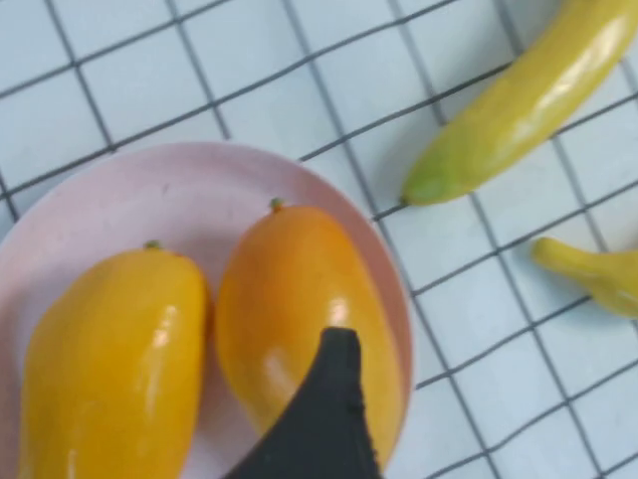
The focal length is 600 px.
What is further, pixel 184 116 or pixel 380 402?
pixel 184 116

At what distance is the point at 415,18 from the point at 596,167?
10.9 centimetres

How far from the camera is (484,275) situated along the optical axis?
0.921 feet

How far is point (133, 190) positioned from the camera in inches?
10.34

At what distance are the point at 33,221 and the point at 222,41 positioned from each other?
0.371ft

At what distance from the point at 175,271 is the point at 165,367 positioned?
35mm

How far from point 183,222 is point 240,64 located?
0.250 ft

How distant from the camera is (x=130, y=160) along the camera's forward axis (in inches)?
10.03

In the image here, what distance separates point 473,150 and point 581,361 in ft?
0.372

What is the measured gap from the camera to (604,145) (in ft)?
0.944

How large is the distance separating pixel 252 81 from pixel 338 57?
41mm

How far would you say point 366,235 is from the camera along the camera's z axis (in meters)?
0.261

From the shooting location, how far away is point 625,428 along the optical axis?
0.919ft

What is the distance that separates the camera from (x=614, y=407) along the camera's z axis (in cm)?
28.0

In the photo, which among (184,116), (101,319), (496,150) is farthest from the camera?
(184,116)

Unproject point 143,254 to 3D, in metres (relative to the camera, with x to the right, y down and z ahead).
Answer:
(-0.065, 0.005, 0.226)

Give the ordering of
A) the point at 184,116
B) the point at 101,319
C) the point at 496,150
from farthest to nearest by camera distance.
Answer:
the point at 184,116 > the point at 496,150 > the point at 101,319

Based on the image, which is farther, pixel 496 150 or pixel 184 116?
pixel 184 116

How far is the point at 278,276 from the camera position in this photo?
21.9cm

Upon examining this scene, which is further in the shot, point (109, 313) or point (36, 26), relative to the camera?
point (36, 26)

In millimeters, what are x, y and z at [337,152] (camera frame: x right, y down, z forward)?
(8, -40, 277)

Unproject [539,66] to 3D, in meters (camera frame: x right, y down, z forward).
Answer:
(0.090, -0.071, 0.253)

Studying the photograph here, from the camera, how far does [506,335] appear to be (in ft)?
0.919
